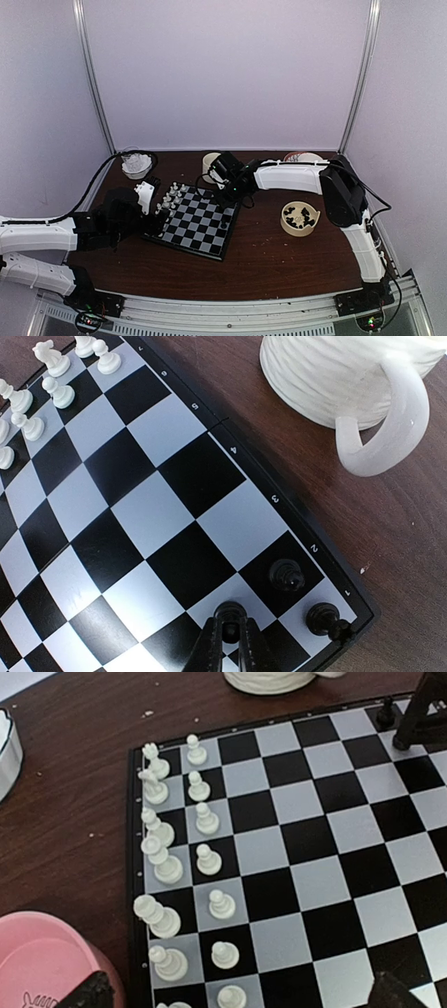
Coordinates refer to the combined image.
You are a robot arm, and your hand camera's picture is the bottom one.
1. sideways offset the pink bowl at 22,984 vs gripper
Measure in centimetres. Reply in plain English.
15.3 centimeters left, more or less.
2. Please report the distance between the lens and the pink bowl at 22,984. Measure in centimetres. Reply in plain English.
Looks like 22.0 centimeters.
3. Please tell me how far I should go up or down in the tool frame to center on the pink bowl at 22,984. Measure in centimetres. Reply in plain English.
Target offset 12.5 centimeters down.
